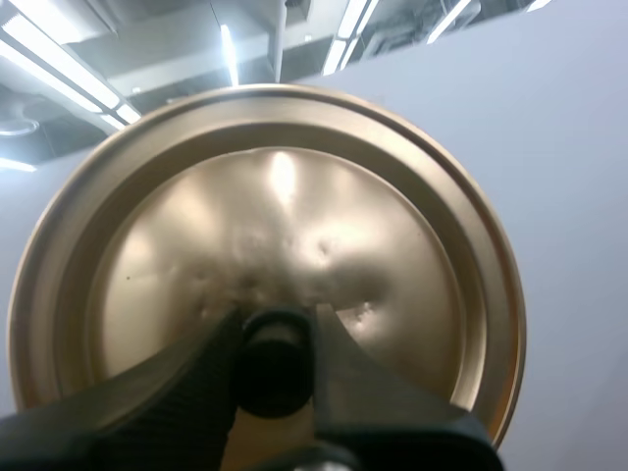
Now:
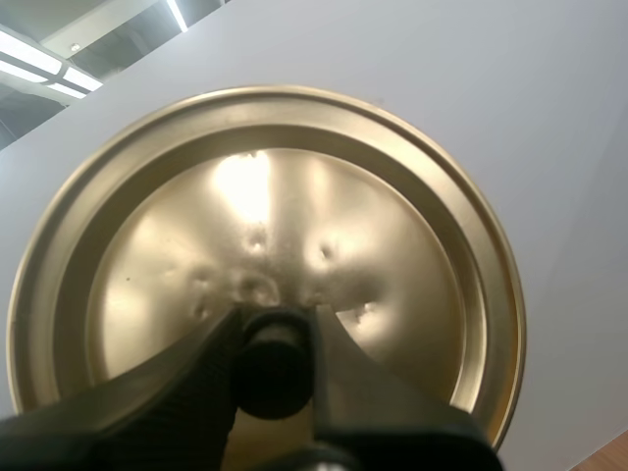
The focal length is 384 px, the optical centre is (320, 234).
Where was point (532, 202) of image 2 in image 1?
[567, 342]
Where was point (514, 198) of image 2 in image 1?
[548, 334]
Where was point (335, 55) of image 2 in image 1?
hidden
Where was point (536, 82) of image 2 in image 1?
[585, 219]
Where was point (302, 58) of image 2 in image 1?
hidden
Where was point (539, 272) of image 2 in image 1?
[565, 423]
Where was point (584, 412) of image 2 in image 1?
out of view
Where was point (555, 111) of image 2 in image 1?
[602, 252]
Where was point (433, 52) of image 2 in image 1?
[487, 167]
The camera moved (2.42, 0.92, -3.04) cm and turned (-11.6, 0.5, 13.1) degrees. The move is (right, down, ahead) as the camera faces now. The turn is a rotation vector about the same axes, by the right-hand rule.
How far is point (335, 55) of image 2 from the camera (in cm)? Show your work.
In image 1: hidden, so can't triangulate
Depth by eye: about 41.0 cm
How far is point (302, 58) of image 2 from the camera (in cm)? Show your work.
In image 1: hidden, so can't triangulate
Depth by eye: about 40.7 cm
